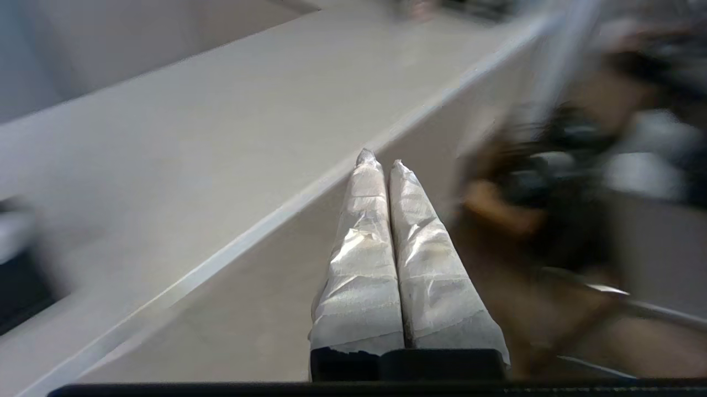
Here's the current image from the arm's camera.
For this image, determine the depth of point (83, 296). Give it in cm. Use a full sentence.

Along the camera's viewing axis, point (83, 296) is 44.6 centimeters out.

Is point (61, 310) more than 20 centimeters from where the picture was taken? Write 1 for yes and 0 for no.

1

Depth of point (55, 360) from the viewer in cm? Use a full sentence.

From the viewpoint of this photo, point (55, 360) is 39.3 centimeters away.

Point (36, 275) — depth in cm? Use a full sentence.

In this image, the depth of point (36, 275) is roughly 46.4 centimeters.

